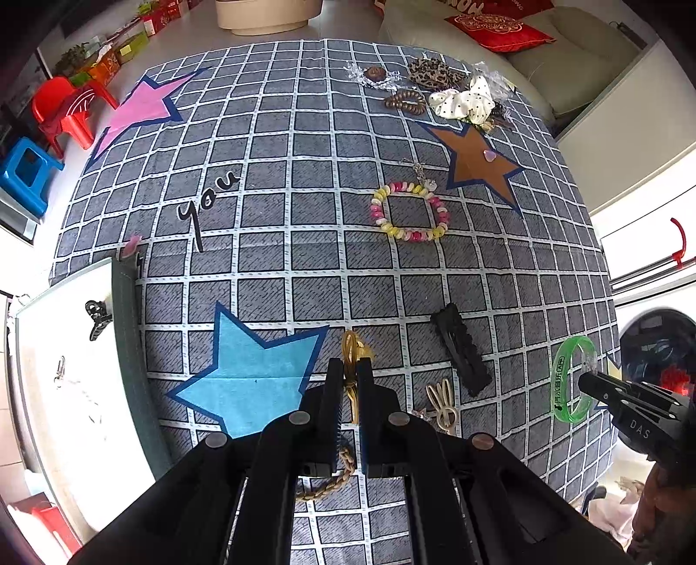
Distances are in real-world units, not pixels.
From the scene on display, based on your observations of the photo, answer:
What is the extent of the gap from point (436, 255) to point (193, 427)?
9.61 inches

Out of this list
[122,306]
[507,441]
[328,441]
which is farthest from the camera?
[507,441]

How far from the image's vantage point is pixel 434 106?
266 millimetres

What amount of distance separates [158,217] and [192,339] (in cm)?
12.1

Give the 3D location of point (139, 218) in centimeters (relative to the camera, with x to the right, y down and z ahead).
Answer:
(-20.2, -7.5, 18.9)

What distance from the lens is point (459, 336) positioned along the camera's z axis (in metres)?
0.205

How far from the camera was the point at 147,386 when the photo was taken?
159 mm

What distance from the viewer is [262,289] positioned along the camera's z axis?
195 mm

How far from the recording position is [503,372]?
0.681 ft

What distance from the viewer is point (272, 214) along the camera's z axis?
0.210m

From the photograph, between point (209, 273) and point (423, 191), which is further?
point (423, 191)

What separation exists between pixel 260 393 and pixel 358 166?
0.703 feet

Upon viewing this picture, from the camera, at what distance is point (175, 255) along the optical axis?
0.623 ft

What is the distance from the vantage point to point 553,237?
258mm

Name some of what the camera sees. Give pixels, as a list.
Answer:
- cream sofa (543, 57)
- red embroidered cushion (500, 31)
- blue plastic stool (26, 173)
- small red plastic chair (65, 108)

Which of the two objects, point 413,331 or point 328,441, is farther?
point 413,331

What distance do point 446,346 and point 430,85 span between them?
32.7 cm

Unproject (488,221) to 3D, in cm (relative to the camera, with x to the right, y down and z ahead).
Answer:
(14.1, -7.7, 24.2)
